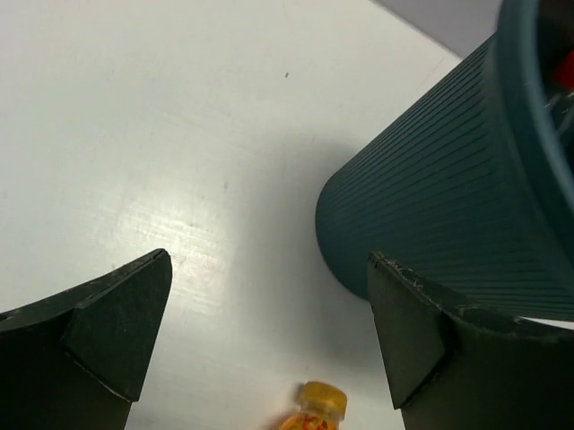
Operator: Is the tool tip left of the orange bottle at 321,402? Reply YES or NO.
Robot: YES
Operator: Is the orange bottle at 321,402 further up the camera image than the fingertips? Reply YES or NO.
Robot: NO
